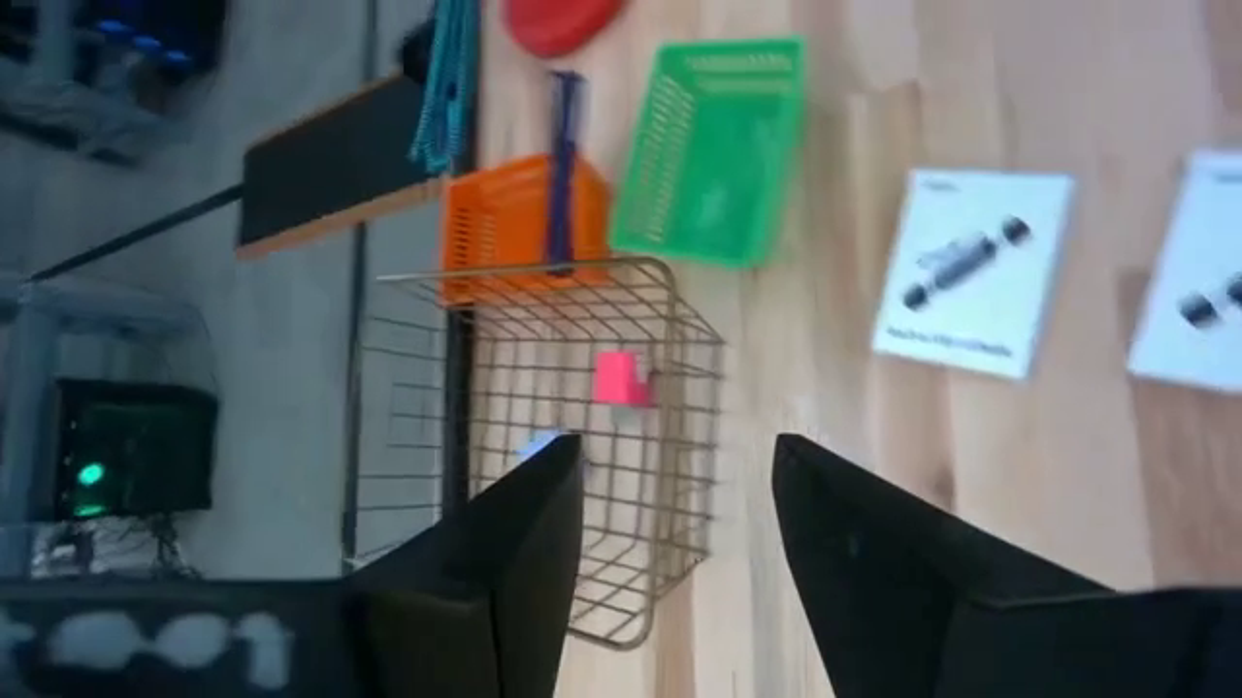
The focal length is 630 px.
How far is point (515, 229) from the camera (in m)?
0.583
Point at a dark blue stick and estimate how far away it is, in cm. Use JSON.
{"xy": [563, 134], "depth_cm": 47.4}
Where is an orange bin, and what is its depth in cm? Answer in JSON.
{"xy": [509, 210], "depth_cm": 58.7}
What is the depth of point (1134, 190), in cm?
33.9
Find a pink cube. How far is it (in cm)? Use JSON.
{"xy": [620, 379], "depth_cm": 46.4}
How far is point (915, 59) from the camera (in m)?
0.412
